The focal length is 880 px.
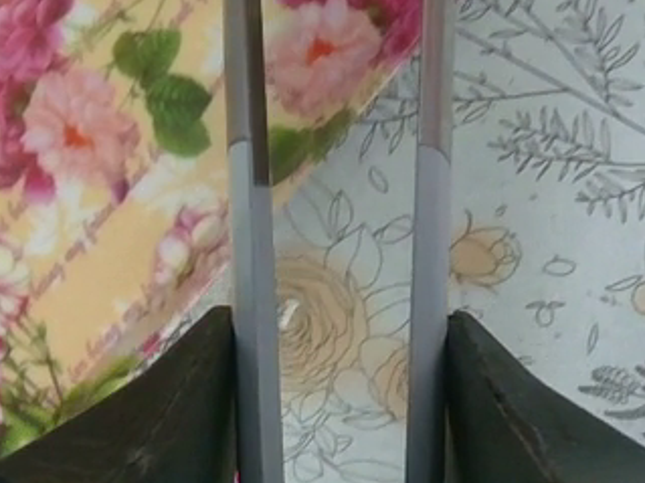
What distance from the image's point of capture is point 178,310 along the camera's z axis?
0.756 feet

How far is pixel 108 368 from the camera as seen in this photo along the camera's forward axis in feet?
0.797

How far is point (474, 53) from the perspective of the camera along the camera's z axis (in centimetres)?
22.9

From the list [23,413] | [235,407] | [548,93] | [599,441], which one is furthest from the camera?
[23,413]

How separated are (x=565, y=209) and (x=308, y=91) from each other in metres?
0.076

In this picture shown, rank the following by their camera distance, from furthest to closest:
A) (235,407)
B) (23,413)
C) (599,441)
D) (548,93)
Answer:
(23,413), (548,93), (235,407), (599,441)

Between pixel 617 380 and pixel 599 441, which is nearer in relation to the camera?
pixel 599 441

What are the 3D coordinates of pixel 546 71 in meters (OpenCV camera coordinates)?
(0.059, -0.045, 0.228)

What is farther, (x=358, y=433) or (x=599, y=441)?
(x=358, y=433)

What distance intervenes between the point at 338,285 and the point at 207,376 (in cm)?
13.4

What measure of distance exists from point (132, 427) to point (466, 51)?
165mm

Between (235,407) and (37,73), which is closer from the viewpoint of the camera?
(235,407)

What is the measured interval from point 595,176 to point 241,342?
13.4cm

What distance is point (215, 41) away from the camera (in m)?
0.231

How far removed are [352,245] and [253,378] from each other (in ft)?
0.359

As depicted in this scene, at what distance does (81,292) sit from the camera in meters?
0.247

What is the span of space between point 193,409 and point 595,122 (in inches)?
6.49

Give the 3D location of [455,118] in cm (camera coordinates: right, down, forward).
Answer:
(3.6, -3.3, 23.3)

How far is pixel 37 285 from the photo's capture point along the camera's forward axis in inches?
9.74

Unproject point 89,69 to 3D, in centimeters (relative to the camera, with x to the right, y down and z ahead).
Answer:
(-6.2, -4.6, 23.5)

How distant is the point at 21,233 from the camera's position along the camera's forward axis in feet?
0.804

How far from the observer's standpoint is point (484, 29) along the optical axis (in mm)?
228

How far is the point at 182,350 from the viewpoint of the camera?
121 mm
